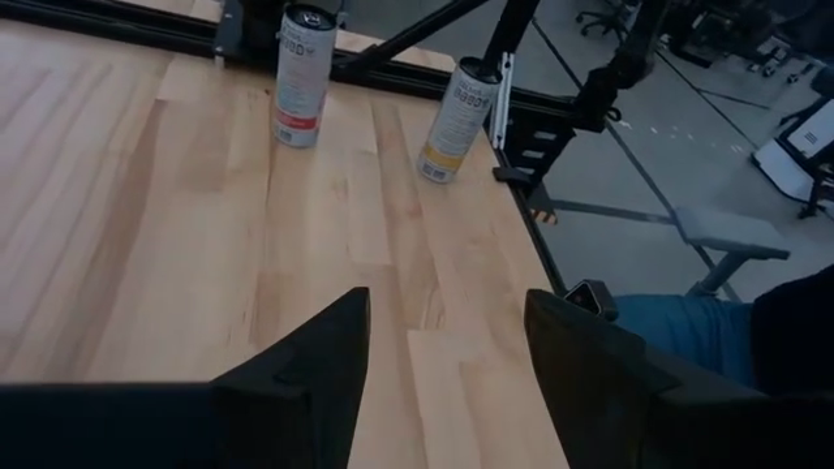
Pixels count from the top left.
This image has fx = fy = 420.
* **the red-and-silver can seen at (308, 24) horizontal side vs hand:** Left
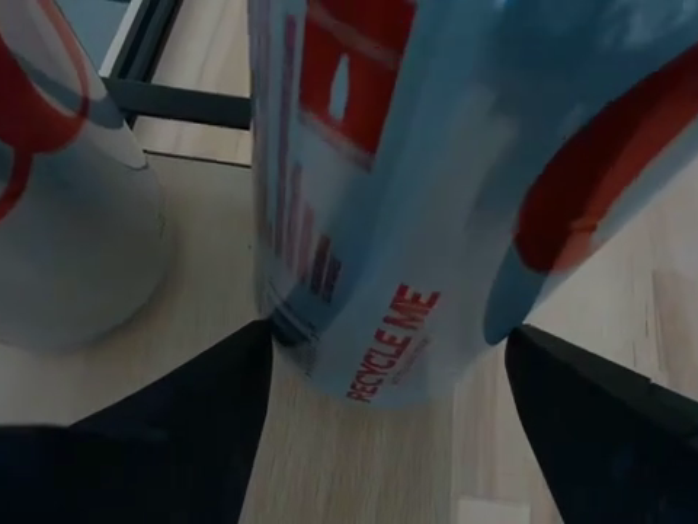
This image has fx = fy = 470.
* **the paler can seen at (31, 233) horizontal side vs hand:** Left
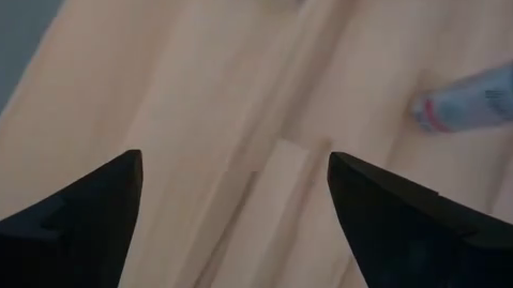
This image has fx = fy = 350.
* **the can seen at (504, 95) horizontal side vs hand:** Right
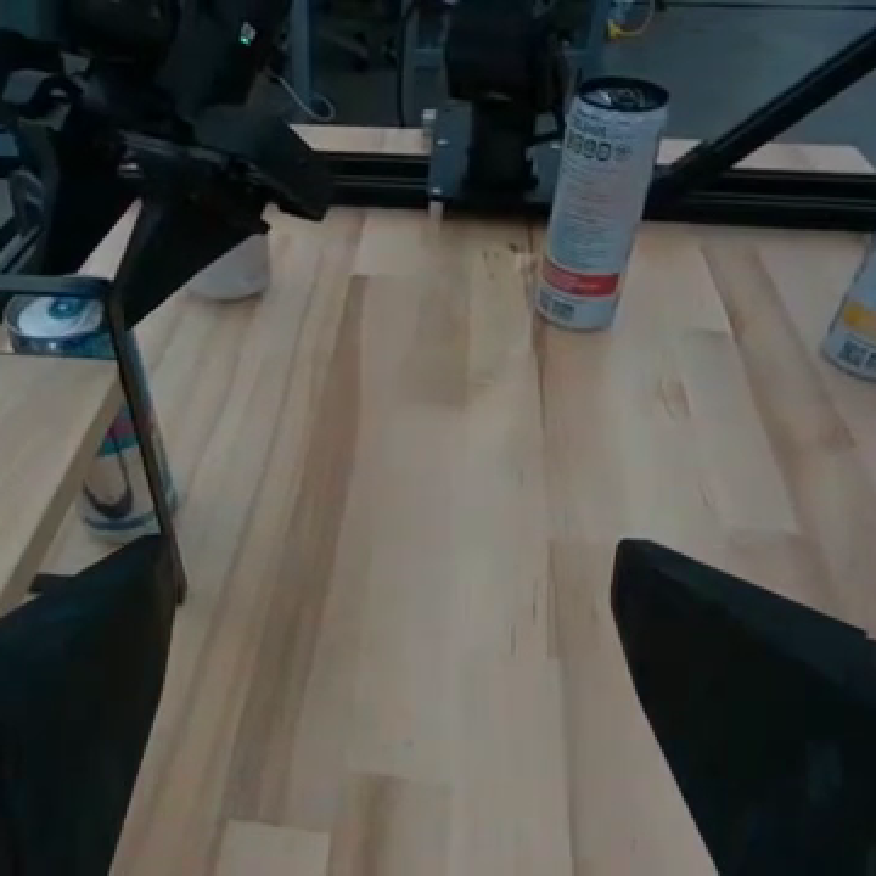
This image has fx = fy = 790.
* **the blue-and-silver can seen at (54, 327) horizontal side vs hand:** Left
